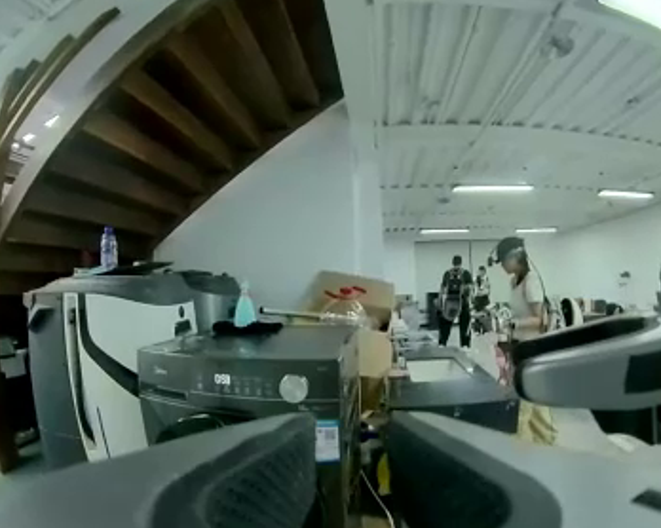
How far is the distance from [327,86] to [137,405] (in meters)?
2.315

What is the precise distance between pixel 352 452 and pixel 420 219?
5.013 metres

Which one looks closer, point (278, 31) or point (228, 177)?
point (278, 31)

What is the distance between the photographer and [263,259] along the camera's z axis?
2146mm

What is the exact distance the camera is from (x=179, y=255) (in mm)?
2212

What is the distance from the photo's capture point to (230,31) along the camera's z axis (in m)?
1.145

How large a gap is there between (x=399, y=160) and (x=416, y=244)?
2.677 meters

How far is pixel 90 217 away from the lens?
1533 millimetres

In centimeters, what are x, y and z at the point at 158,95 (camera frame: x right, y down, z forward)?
(-89.6, -87.1, 125.5)

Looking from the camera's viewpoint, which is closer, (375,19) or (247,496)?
(247,496)

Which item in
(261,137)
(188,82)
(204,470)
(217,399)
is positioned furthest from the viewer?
(261,137)

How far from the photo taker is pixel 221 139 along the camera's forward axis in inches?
75.86

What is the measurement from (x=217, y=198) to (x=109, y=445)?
5.999ft

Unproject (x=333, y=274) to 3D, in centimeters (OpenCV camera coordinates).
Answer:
(2.0, 7.6, 207.9)

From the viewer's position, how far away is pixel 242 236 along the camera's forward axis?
2.165m

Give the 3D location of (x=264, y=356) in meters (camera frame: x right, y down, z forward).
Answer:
(-0.159, 0.221, 0.661)

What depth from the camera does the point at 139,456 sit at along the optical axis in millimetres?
65

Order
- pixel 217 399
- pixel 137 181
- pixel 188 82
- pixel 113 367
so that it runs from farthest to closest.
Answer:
pixel 137 181
pixel 188 82
pixel 113 367
pixel 217 399

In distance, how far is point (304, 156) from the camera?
2.149 meters

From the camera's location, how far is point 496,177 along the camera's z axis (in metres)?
3.872

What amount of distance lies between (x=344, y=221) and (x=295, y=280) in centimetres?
57.5

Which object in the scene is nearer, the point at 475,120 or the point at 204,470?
the point at 204,470

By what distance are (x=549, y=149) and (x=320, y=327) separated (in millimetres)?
3292
